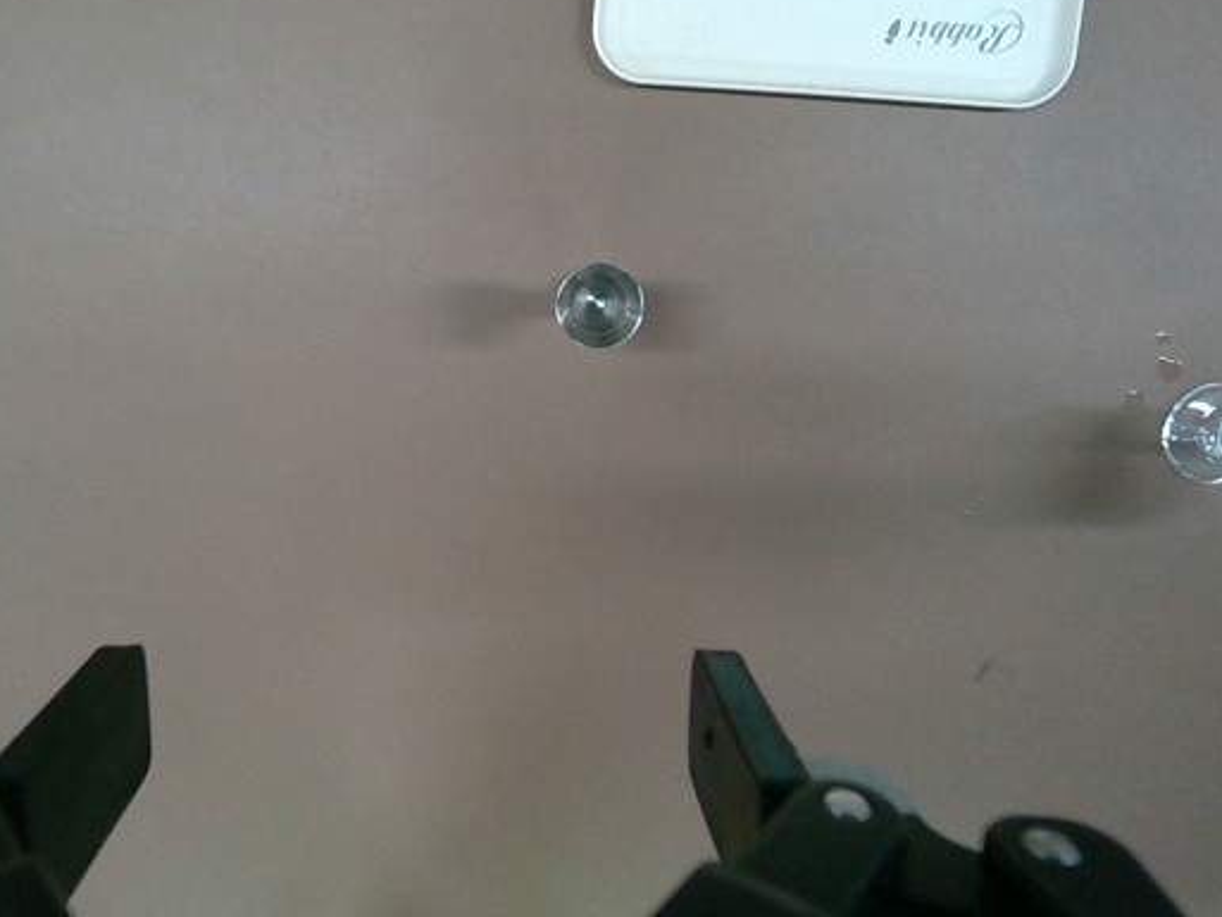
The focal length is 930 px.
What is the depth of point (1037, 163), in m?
0.60
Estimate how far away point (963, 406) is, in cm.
62.2
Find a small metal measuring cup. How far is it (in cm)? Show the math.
Location: (599, 306)
Opposite edges: (568, 274), (631, 336)
Size in the image = √((631 − 568)² + (336 − 274)²) = 88 px
Physical size ≈ 5.9 cm
Depth = focal length × physical size ÷ size in the image = 930 × 5.9 ÷ 88 = 62.4 cm
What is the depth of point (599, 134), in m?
0.61
